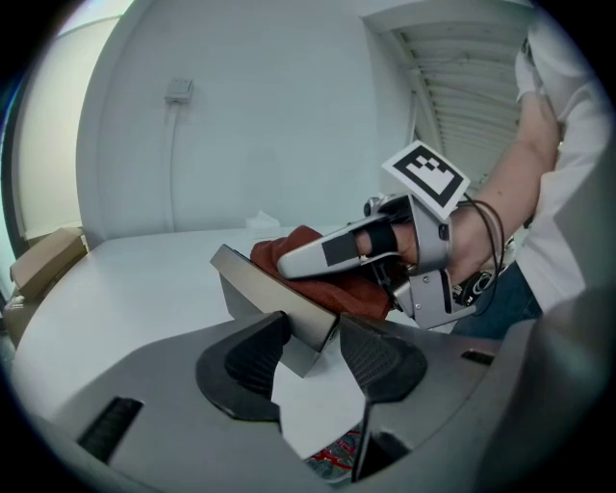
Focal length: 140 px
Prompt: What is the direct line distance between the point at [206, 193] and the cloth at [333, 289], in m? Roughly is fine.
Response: around 0.57 metres

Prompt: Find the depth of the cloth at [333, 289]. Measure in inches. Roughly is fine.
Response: around 5 inches

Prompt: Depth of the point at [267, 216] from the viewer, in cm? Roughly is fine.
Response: around 47 centimetres

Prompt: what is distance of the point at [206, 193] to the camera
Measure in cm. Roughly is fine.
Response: around 46 centimetres

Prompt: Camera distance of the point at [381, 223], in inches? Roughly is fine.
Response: around 5 inches

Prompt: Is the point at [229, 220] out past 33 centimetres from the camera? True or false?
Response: true

